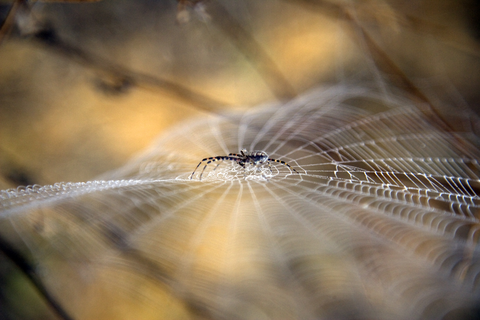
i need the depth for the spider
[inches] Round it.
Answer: 5 in
